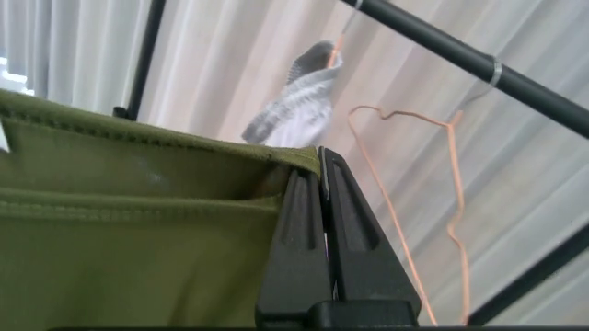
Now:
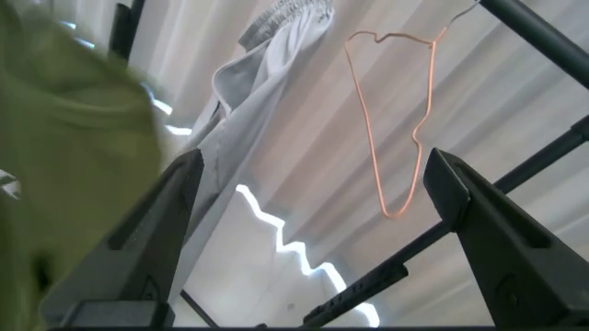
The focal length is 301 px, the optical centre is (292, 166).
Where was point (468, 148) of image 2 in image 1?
[480, 189]
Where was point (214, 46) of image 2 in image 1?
[209, 114]
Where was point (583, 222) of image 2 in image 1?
out of view
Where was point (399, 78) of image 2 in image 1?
[398, 127]
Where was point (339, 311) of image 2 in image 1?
out of view
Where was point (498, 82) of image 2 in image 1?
[498, 122]
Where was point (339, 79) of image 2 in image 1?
[337, 134]
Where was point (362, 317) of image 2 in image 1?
out of view
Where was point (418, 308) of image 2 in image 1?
out of view
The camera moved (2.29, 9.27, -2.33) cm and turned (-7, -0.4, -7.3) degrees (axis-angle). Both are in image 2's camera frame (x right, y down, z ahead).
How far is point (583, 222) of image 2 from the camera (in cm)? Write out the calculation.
Match in image 1: out of view, so can't triangulate
Depth by eye ≈ 90.0 cm
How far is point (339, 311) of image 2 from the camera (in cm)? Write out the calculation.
Match in image 1: out of view, so can't triangulate
Depth by eye ≈ 61.3 cm
